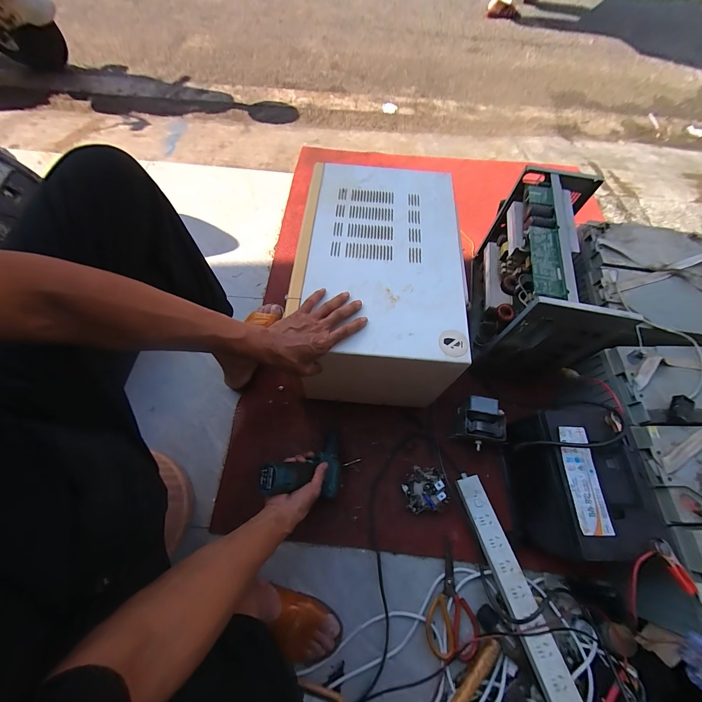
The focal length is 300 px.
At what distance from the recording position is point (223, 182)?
115.4 centimetres

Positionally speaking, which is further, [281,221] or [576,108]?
[576,108]

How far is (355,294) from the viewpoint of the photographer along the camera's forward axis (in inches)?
22.59

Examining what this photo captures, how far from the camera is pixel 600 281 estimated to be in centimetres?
72.0

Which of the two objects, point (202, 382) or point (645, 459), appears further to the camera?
point (202, 382)

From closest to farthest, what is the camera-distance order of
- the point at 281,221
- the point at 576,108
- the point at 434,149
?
the point at 281,221 → the point at 434,149 → the point at 576,108

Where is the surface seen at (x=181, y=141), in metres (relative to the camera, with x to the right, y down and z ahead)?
(-0.705, -0.872, 1.265)

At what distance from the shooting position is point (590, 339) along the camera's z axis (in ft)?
1.97

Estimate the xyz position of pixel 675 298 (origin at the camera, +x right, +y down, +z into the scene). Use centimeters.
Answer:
(74.4, -12.1, 69.6)

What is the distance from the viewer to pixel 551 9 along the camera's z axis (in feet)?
5.69

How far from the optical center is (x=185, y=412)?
0.77 meters

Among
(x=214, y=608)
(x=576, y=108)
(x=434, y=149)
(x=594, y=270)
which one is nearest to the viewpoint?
(x=214, y=608)

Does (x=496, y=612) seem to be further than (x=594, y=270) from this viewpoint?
No

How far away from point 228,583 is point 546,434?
1.933 feet

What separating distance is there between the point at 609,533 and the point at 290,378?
68.6 cm

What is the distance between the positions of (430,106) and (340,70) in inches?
21.13

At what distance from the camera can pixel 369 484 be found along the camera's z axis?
0.70m

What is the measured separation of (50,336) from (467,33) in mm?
2458

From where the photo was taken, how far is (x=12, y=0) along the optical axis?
121.7cm

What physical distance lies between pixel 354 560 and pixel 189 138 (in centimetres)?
164.8

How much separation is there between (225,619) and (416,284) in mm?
569

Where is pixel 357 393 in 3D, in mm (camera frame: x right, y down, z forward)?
(16, 100, 715)

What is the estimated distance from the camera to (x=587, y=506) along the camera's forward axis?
51.8 centimetres
